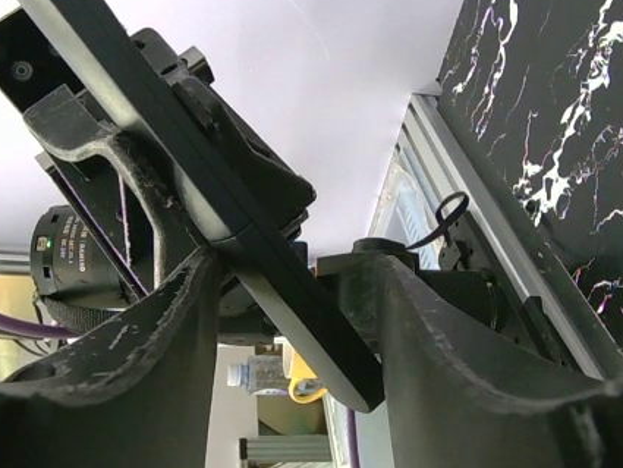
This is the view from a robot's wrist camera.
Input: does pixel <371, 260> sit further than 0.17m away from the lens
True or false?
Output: true
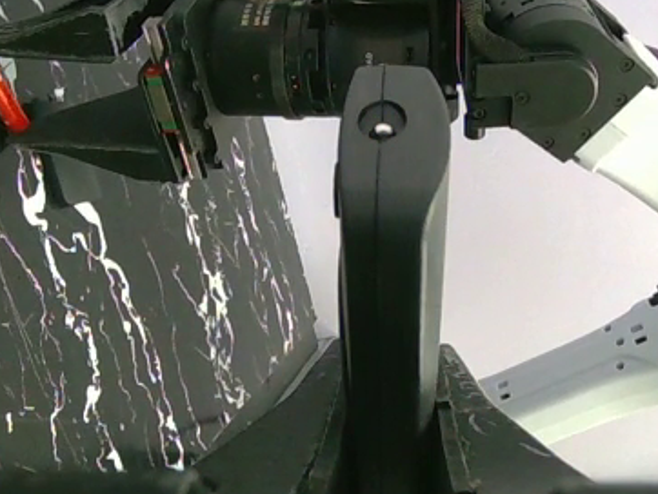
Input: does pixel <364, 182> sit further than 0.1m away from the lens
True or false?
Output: false
